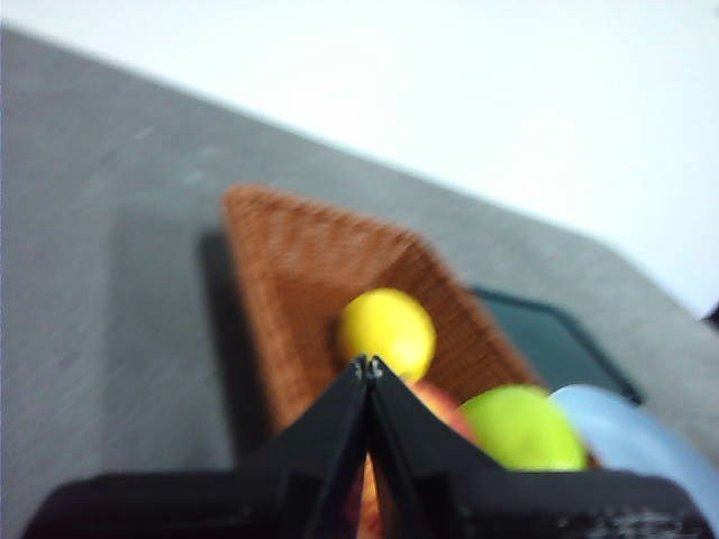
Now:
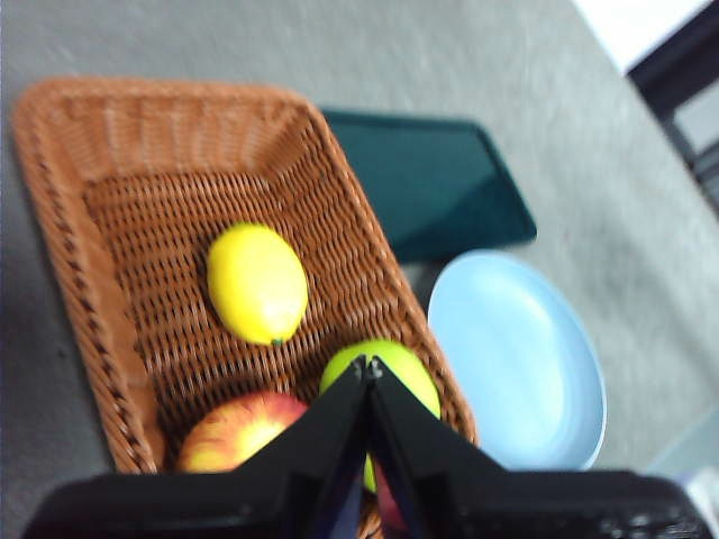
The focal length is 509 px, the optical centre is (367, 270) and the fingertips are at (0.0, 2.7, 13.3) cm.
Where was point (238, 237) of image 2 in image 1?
[371, 298]
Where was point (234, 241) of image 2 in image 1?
[367, 299]
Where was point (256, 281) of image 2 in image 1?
[388, 323]
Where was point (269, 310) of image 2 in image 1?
[398, 346]
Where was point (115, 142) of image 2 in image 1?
[275, 243]
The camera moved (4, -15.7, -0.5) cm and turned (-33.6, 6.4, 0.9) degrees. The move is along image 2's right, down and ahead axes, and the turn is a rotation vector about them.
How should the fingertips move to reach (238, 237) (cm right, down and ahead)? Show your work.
In image 1: (371, 298)
Lens distortion: small
Without the rotation = (371, 298) rotated by (33.6, -6.4, -0.9) degrees = (306, -30)
Shift in y = -30 - 237 = -267 px
Pixels from centre = -30 - 270 = -300 px
Depth = (focal length × move down - pixels from centre × move ahead) / shift = (509 × (-15.7) - (-300) × (-0.5)) / (-267) = (-7991.3 - 150) / (-267) = -8141.3 / (-267) = 30.5 cm
Right of the camera = (x - centre x) × depth / focal length = (238 - 367) × 30.5 / 509 = -7.7 cm
Down from the camera = (y - centre y) × depth / focal length = (237 - 270) × 30.5 / 509 = -2.0 cm
From the fingertips = (right, down, depth) - fingertips = (-7.7, -2.0, 30.5) - (0.0, 2.7, 13.3) = (-7.7, -4.7, 17.2) cm
Is that point where the fingertips would close? no
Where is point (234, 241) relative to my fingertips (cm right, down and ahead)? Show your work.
In image 1: (367, 299)
Lens distortion: small
Without the rotation = (367, 299) rotated by (33.6, -6.4, -0.9) degrees = (301, -29)
Shift in y = -29 - 241 = -270 px
Pixels from centre = -29 - 270 = -299 px
Depth = (focal length × move down - pixels from centre × move ahead) / shift = (509 × (-15.7) - (-299) × (-0.5)) / (-270) = (-7991.3 - 149.5) / (-270) = -8140.8 / (-270) = 30.2 cm
Right of the camera = (x - centre x) × depth / focal length = (234 - 367) × 30.2 / 509 = -7.9 cm
Down from the camera = (y - centre y) × depth / focal length = (241 - 270) × 30.2 / 509 = -1.7 cm
From the fingertips = (right, down, depth) - fingertips = (-7.9, -1.7, 30.2) - (0.0, 2.7, 13.3) = (-7.9, -4.4, 16.9) cm
Is that point where the fingertips would close? no
